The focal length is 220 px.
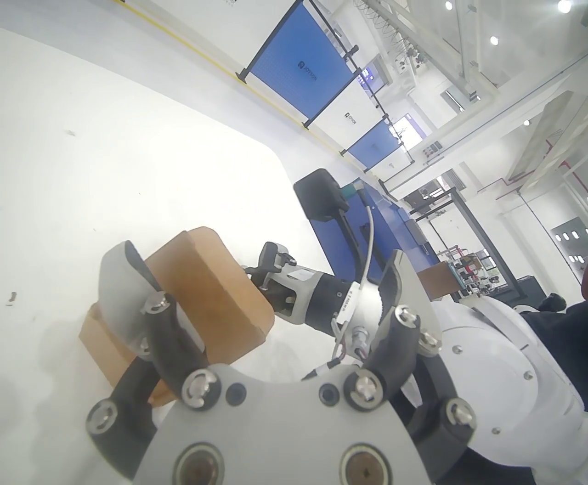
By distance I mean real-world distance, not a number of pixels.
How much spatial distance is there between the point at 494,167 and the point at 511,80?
233.2 centimetres

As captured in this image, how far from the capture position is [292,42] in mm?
2561

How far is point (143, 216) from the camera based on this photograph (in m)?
0.273

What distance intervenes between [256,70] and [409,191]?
16.211ft

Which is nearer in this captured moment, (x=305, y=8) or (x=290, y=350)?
(x=290, y=350)

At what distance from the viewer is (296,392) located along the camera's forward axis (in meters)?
0.058

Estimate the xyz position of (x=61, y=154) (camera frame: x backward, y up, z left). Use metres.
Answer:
(-0.235, 0.101, 0.259)

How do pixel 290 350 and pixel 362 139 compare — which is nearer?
pixel 290 350

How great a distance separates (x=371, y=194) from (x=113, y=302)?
0.634 m

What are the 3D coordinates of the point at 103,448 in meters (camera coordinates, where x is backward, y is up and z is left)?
(-0.054, -0.057, 0.050)

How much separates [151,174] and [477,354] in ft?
1.325

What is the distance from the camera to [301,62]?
2800mm

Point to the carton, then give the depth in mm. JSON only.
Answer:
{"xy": [206, 294], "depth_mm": 116}

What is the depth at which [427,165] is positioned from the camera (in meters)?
5.293

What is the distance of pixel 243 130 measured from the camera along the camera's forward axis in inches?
86.30

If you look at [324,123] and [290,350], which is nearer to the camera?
[290,350]

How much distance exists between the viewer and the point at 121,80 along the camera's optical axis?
1.171 ft

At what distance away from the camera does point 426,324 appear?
84 mm
